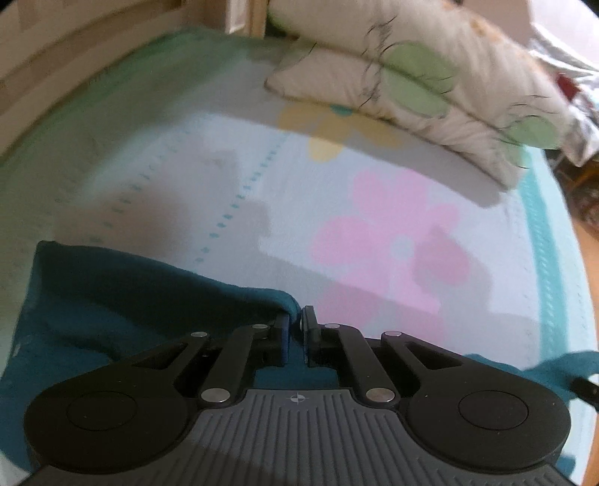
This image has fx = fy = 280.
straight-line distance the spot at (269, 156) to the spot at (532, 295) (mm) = 440
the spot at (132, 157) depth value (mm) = 335
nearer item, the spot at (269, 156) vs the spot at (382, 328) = spot at (382, 328)
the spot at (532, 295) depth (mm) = 306
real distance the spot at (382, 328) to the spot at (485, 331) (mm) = 142
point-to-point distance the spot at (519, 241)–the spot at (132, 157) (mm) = 617
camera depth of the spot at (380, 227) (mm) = 326
